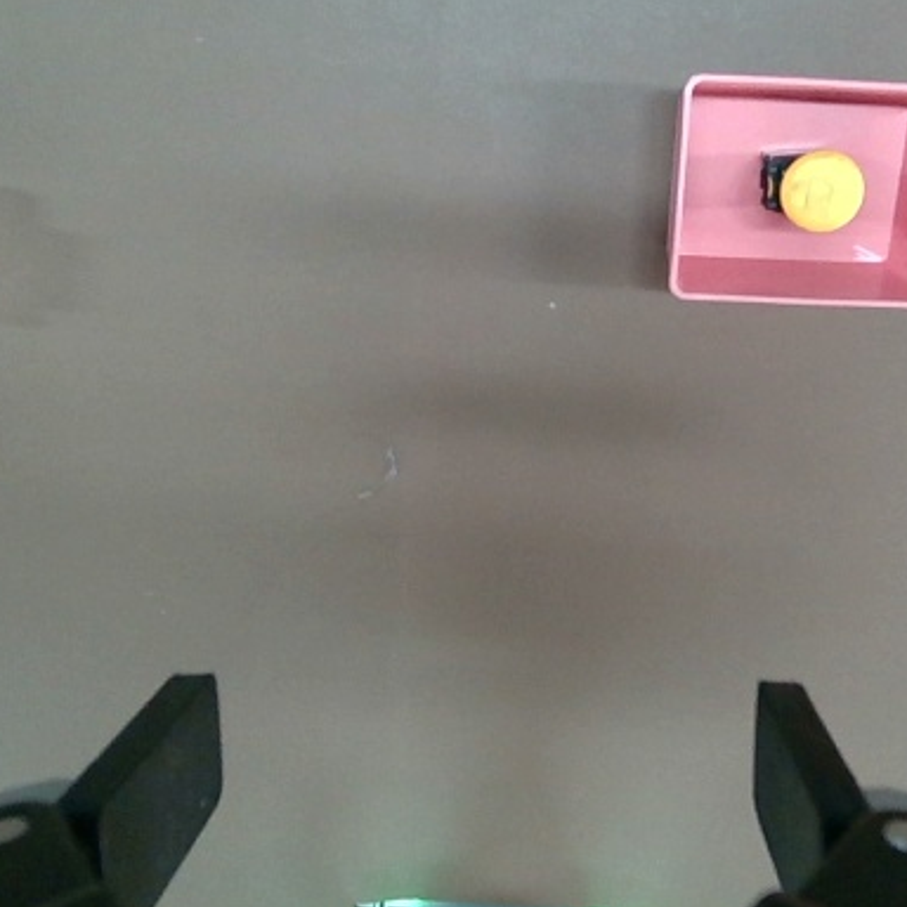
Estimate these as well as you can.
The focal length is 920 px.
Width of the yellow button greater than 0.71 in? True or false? true
